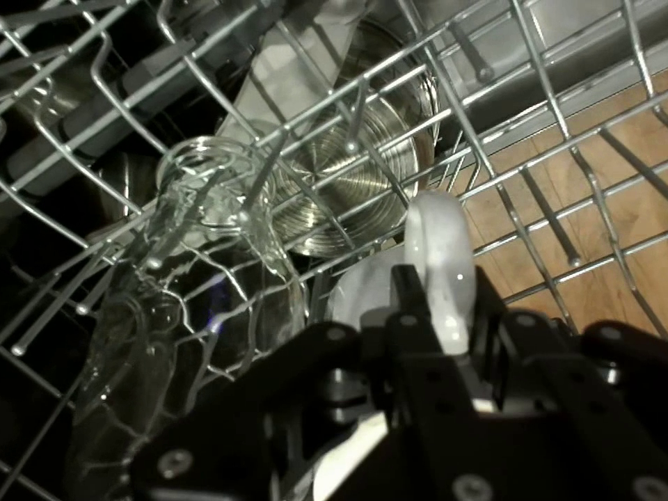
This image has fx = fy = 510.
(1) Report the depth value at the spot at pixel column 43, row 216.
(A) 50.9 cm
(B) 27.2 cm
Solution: B
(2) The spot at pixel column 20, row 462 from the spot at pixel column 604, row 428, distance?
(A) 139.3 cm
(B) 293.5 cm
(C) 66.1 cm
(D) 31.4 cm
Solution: D
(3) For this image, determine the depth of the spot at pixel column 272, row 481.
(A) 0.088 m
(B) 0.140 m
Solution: A
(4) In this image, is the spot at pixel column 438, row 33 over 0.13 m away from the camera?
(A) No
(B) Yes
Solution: B
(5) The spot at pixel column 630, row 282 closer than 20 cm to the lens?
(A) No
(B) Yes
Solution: A
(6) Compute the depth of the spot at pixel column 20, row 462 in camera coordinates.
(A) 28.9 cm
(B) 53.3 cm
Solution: A
